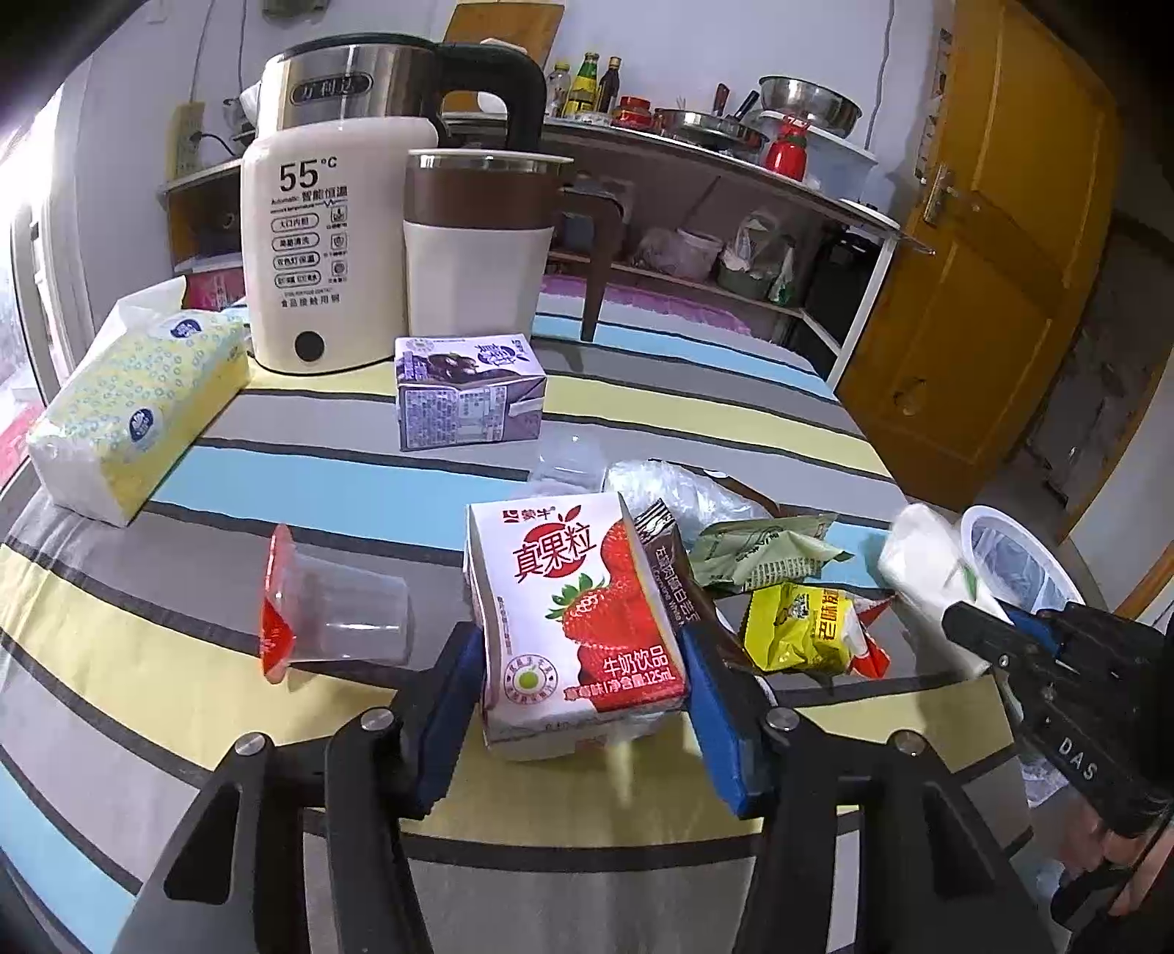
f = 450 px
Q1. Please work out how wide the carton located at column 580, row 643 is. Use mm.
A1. Around 49 mm across.

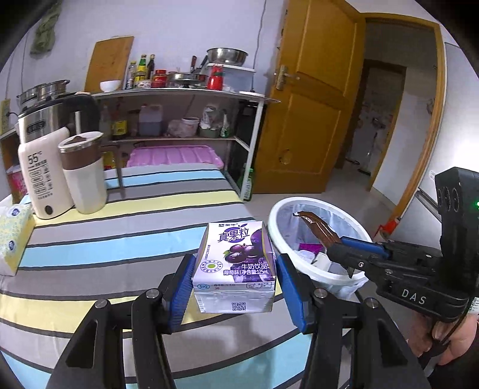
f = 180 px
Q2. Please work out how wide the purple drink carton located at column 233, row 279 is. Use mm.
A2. Around 49 mm across.

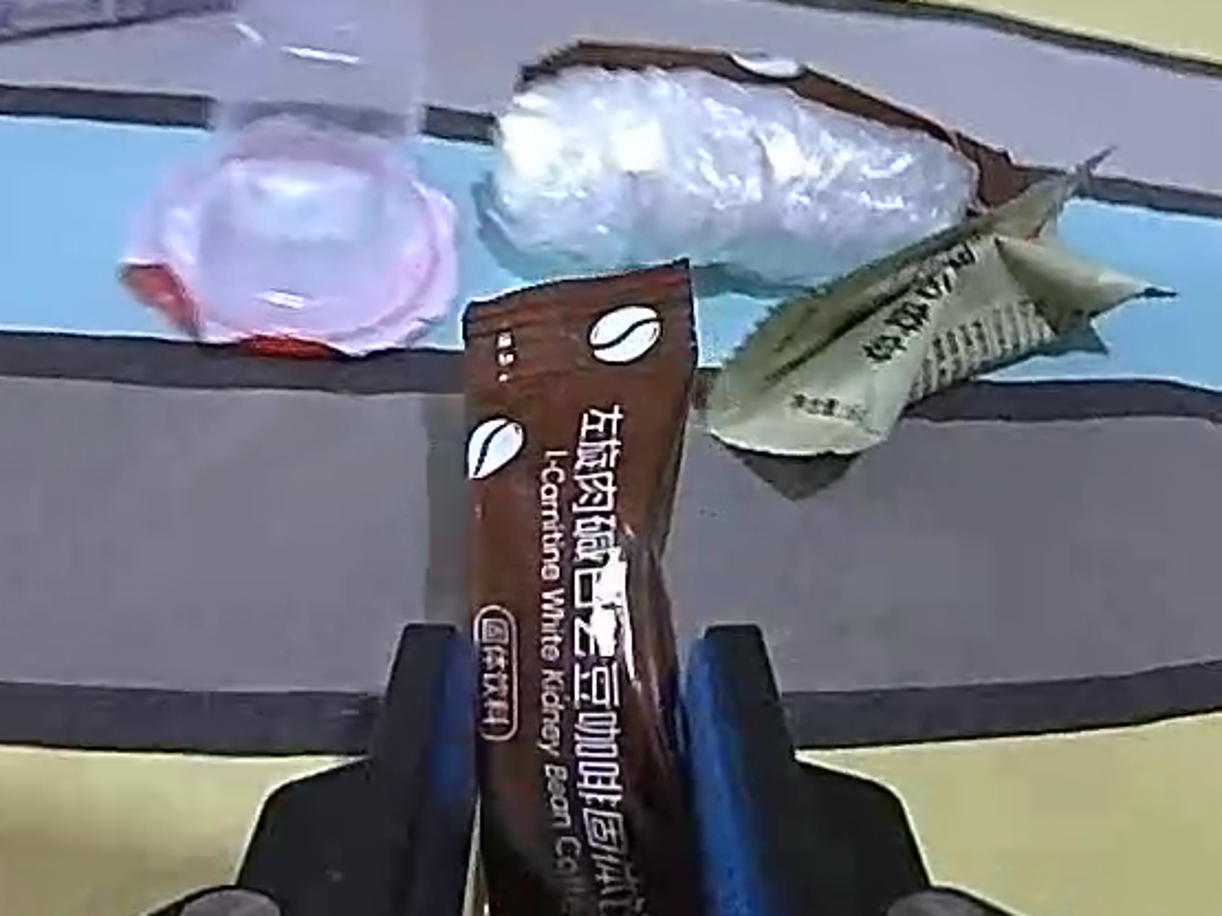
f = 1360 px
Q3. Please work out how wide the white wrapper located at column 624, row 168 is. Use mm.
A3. Around 28 mm across.

